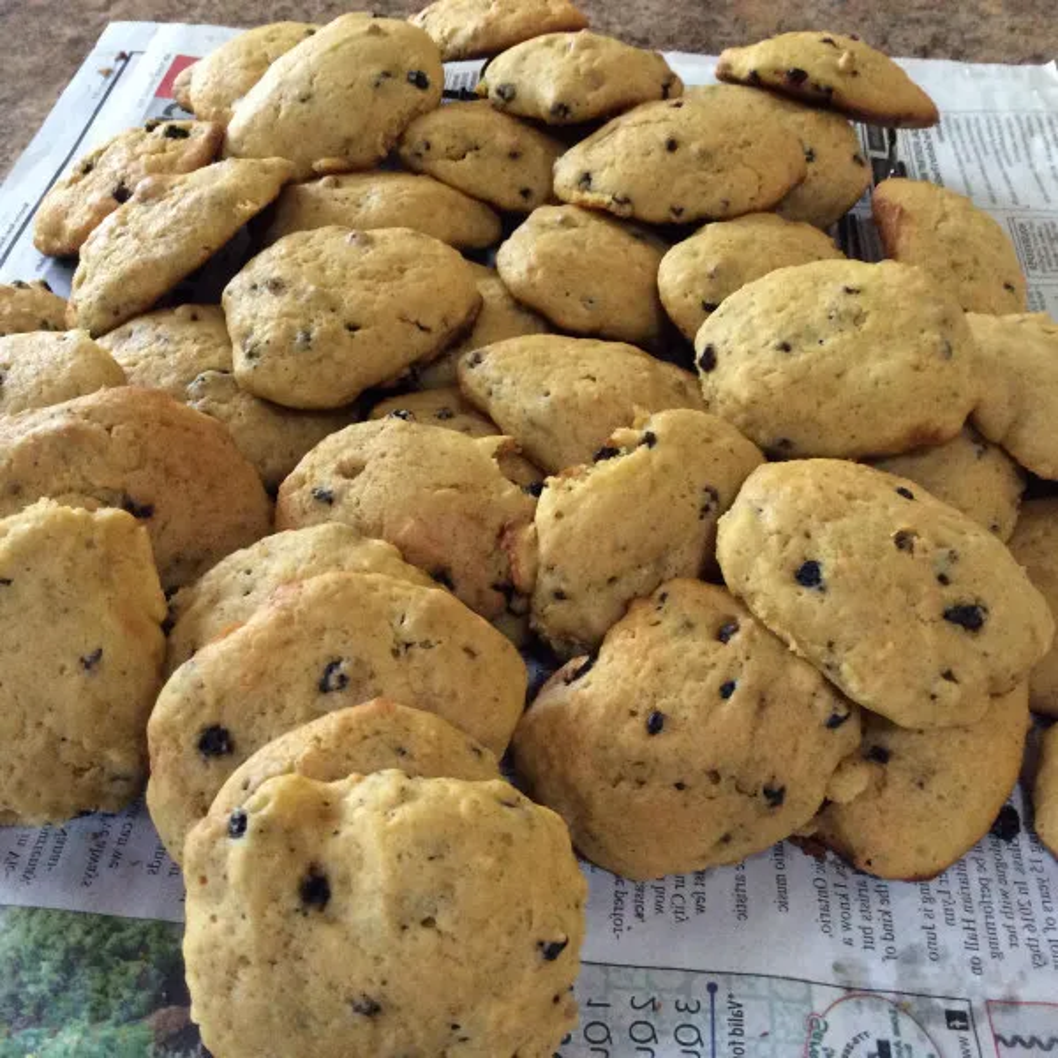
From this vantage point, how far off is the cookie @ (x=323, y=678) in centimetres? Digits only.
33.1
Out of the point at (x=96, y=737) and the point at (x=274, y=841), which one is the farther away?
point at (x=96, y=737)
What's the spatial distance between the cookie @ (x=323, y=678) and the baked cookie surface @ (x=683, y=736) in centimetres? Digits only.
7.4
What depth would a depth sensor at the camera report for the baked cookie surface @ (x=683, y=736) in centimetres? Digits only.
34.1
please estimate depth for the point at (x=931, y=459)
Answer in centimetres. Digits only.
39.0
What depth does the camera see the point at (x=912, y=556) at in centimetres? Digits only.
34.7
